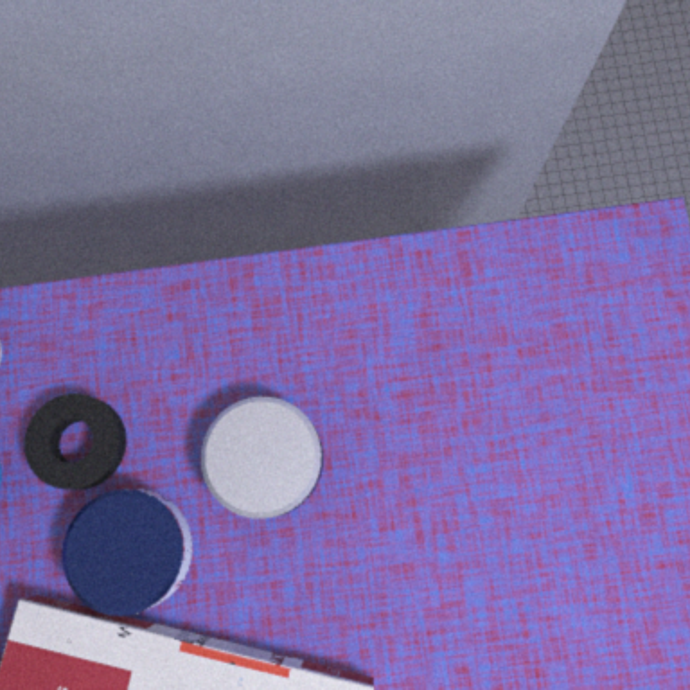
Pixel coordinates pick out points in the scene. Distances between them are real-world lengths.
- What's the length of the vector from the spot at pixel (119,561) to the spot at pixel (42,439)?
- about 0.109 m
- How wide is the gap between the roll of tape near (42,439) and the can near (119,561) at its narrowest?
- about 0.012 m
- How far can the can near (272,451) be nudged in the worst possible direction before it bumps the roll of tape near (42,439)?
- about 0.064 m
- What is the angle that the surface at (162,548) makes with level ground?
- about 0°
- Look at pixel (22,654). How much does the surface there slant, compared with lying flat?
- about 0°
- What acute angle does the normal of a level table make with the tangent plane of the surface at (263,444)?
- about 90°
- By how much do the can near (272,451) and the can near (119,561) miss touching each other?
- about 0.030 m
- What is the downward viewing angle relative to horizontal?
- about 78°
